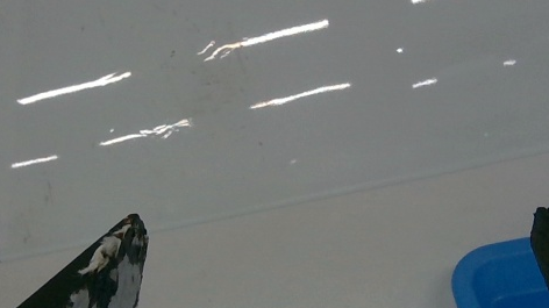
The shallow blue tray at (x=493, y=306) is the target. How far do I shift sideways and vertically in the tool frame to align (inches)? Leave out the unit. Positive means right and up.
(4.9, -7.9)
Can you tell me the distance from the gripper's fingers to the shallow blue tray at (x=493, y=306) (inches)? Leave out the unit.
10.7
